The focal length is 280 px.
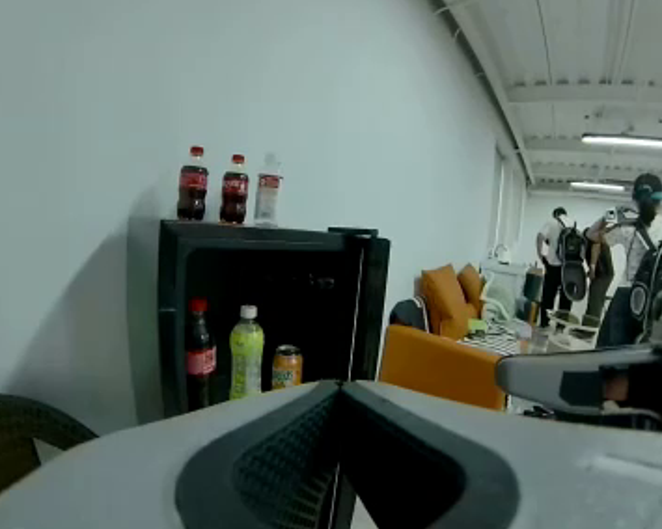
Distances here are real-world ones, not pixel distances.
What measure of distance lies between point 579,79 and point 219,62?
3605 millimetres

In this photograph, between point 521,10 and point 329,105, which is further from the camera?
point 521,10

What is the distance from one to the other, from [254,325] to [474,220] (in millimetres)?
2645

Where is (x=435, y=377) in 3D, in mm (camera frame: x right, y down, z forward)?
(527, 582, 1346)

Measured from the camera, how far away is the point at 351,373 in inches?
23.30

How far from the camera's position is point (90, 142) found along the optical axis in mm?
475

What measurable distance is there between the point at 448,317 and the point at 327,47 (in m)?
1.555

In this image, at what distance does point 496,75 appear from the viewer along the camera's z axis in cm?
223.6

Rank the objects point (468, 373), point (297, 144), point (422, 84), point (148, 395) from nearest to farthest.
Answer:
1. point (148, 395)
2. point (297, 144)
3. point (468, 373)
4. point (422, 84)

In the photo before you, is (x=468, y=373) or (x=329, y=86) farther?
(x=468, y=373)

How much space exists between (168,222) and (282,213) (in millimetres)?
607

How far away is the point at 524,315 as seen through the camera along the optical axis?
2.502m

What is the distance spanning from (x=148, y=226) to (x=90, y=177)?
0.174 metres

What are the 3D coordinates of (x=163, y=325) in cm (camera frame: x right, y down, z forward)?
(-21.3, 7.9, 32.8)

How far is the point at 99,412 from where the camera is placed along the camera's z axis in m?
0.559

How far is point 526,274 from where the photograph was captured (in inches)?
128.41

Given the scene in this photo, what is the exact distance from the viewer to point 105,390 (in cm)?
56.9

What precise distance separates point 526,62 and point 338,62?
8.507ft

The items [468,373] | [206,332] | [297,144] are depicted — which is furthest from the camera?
[468,373]

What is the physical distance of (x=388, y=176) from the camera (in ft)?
4.385

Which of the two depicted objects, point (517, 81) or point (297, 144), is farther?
point (517, 81)

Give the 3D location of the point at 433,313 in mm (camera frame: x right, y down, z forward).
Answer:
(636, 314, 1690)

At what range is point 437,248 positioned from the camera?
6.365 ft
